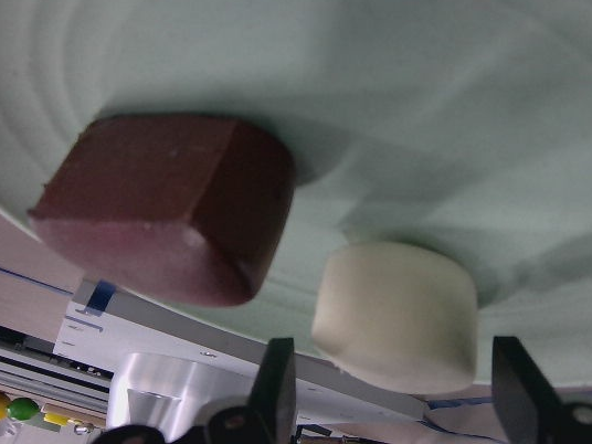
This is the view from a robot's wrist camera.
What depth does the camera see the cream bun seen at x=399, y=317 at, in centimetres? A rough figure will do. Somewhere near 14 cm.
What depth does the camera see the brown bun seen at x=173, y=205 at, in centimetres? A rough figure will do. Somewhere near 10 cm.
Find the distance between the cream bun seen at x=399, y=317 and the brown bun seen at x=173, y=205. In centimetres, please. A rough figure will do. Estimated: 7 cm.
